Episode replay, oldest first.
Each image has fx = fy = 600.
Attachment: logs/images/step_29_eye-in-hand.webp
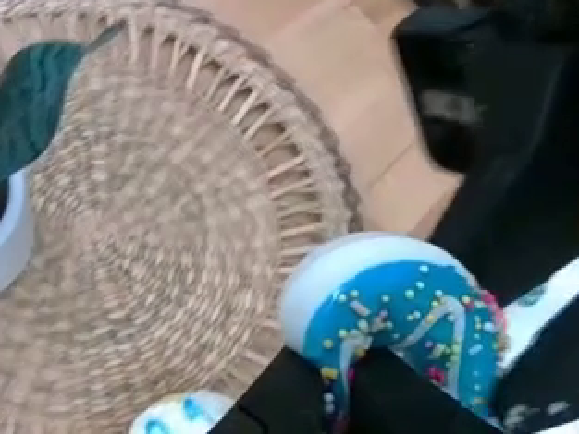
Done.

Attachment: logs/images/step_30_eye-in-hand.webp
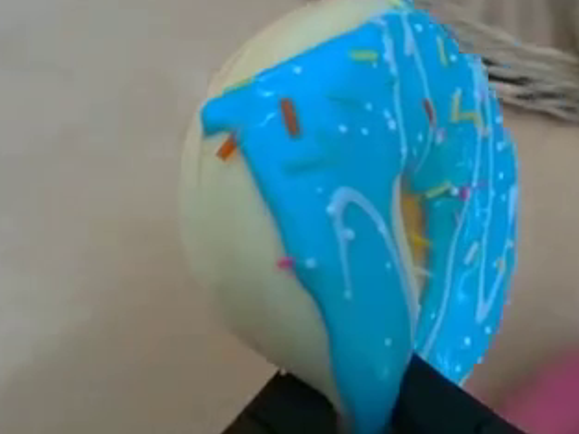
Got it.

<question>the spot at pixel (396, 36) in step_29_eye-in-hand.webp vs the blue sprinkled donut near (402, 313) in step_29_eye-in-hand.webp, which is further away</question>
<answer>The spot at pixel (396, 36) in step_29_eye-in-hand.webp.</answer>
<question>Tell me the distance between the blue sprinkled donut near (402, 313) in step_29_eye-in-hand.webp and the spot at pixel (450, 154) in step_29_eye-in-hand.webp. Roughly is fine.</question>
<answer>About 132 mm.</answer>
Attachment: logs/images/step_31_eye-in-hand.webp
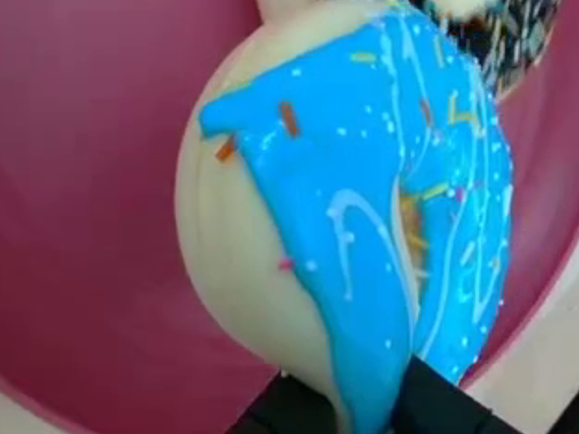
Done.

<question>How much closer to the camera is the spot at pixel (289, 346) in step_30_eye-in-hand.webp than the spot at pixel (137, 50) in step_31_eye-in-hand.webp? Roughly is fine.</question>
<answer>51 mm.</answer>
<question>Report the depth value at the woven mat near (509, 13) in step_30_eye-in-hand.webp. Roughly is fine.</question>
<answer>About 246 mm.</answer>
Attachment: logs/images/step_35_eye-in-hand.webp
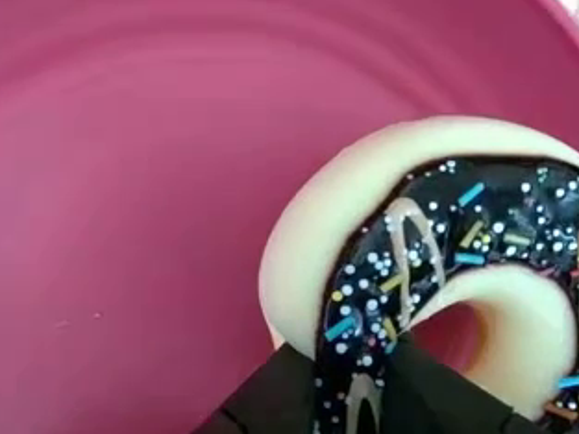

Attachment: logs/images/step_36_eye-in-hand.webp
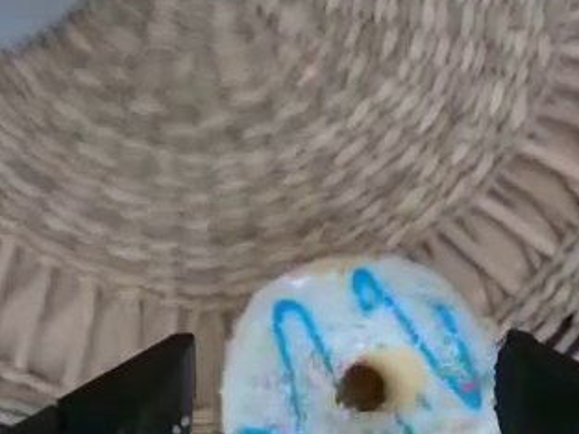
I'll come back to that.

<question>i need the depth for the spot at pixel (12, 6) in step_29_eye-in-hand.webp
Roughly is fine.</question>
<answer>About 420 mm.</answer>
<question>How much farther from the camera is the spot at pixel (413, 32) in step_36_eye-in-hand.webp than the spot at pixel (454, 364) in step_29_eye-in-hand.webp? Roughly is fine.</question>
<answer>114 mm.</answer>
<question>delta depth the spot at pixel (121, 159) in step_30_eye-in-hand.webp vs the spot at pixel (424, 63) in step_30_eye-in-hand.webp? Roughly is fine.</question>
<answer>About 81 mm.</answer>
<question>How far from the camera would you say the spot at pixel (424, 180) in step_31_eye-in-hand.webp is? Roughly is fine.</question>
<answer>About 92 mm.</answer>
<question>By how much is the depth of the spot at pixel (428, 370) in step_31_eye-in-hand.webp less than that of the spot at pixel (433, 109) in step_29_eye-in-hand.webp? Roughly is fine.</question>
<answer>119 mm.</answer>
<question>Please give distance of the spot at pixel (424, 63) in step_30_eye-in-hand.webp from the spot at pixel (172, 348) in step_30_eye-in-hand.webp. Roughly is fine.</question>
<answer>About 113 mm.</answer>
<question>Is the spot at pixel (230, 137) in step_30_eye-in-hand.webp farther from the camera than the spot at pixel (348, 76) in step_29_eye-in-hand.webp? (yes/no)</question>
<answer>No.</answer>
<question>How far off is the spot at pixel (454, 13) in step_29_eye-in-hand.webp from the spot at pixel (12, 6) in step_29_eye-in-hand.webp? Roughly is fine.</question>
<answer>About 349 mm.</answer>
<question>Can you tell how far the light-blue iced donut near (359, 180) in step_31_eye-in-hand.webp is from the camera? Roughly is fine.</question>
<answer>About 83 mm.</answer>
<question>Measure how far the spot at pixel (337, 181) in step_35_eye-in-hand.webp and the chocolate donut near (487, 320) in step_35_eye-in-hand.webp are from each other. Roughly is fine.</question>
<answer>About 39 mm.</answer>
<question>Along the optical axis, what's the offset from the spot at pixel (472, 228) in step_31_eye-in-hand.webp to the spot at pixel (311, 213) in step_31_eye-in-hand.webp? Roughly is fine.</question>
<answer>About -20 mm.</answer>
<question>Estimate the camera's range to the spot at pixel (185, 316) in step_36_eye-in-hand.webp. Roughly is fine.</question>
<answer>About 195 mm.</answer>
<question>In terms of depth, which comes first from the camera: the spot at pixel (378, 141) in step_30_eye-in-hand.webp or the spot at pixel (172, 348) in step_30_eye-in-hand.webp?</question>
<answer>The spot at pixel (378, 141) in step_30_eye-in-hand.webp.</answer>
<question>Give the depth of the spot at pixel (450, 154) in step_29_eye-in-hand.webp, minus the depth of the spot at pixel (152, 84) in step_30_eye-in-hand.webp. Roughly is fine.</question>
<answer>30 mm.</answer>
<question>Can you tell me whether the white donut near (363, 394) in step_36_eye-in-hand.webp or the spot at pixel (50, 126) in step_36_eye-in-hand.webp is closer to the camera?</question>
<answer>The white donut near (363, 394) in step_36_eye-in-hand.webp.</answer>
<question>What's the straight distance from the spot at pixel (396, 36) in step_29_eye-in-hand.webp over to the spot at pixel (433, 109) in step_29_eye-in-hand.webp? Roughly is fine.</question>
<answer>About 29 mm.</answer>
